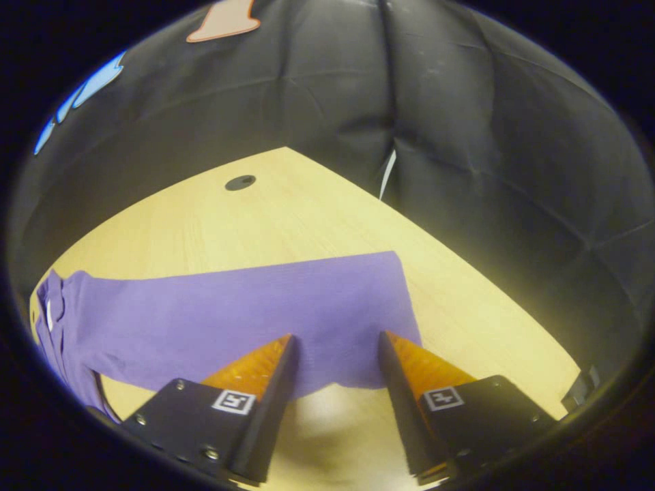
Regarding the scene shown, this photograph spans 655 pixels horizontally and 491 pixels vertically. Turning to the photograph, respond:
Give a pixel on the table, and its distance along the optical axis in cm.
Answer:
(282, 218), 25.6 cm

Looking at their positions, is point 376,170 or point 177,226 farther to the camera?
point 376,170

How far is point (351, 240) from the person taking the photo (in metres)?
0.220

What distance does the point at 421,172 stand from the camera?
0.447 meters

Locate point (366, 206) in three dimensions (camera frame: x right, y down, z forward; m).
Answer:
(0.047, -0.054, 0.262)

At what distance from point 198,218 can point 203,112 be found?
0.949 ft

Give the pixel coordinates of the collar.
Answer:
(51,307)

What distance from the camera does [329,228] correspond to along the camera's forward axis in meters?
0.235

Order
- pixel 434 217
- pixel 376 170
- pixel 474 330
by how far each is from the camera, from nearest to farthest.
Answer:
pixel 474 330, pixel 434 217, pixel 376 170

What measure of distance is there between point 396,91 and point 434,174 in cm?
24.5

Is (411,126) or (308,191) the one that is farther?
(411,126)

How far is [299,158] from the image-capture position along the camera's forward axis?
40.6 cm

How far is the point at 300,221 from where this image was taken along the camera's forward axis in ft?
0.813

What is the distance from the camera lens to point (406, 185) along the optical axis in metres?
0.498

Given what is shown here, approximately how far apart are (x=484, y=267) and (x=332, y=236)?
1.327ft

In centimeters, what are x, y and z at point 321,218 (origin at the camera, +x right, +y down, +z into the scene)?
(-0.7, -3.5, 25.0)

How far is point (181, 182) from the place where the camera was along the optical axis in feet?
1.301

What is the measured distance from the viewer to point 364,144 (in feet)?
1.644

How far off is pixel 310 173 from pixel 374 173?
0.296m
